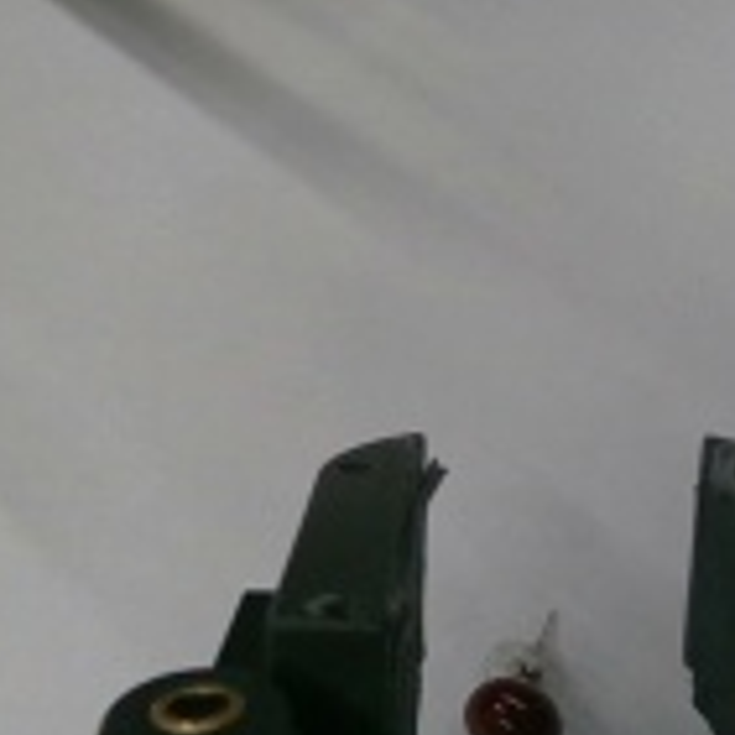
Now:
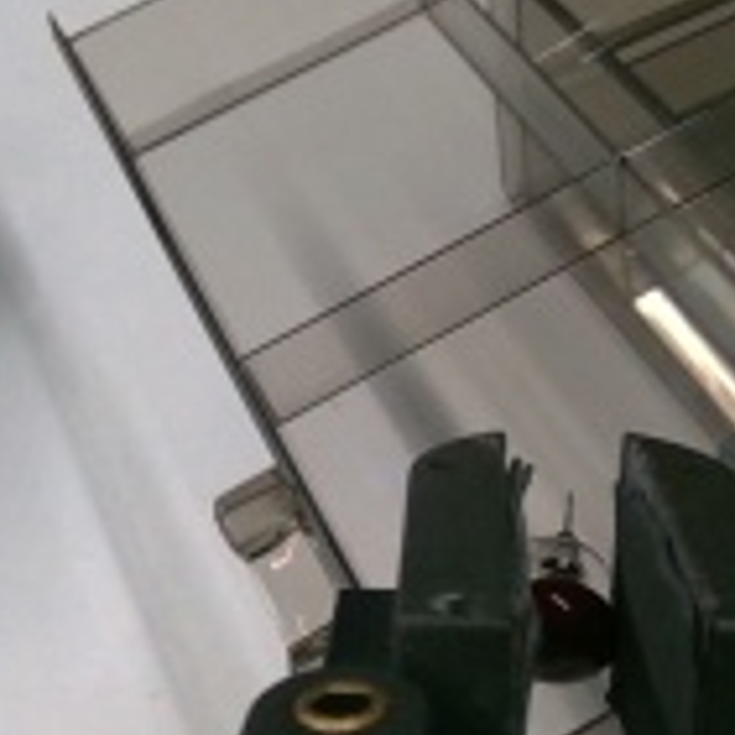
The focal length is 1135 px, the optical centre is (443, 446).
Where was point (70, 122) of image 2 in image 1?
out of view
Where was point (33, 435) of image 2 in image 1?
out of view
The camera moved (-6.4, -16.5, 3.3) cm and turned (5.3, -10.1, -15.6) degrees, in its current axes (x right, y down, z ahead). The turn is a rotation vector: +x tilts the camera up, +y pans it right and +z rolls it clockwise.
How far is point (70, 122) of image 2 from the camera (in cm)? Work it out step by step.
Match in image 1: out of view, so can't triangulate
Depth by eye ≈ 32.4 cm
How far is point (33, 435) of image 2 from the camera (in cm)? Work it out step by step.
Match in image 1: out of view, so can't triangulate
Depth by eye ≈ 26.4 cm
